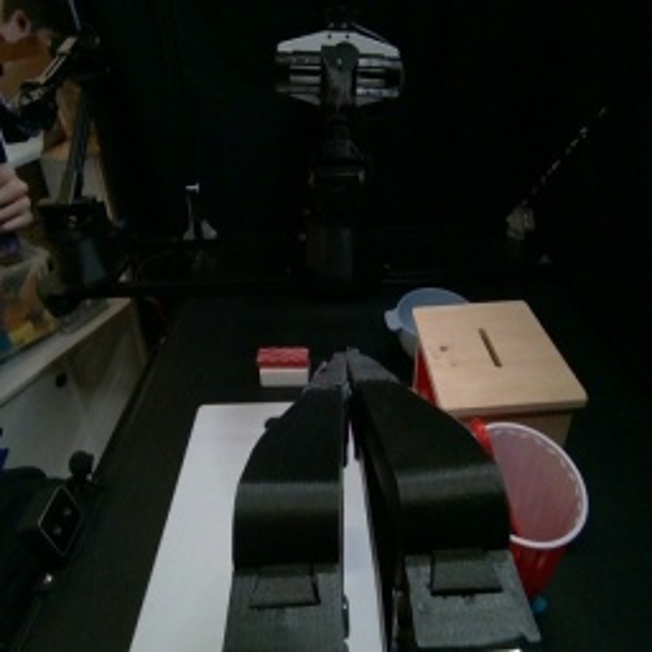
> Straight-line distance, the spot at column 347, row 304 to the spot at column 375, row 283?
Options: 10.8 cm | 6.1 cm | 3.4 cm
6.1 cm
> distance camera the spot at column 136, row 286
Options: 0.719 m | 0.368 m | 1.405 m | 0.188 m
0.719 m
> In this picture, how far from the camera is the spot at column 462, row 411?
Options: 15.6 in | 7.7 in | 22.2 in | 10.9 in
15.6 in
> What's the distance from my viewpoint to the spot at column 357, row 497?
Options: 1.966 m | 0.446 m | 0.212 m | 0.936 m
0.446 m
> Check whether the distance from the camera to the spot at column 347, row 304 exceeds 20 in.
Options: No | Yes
Yes
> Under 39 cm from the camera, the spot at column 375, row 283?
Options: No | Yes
No
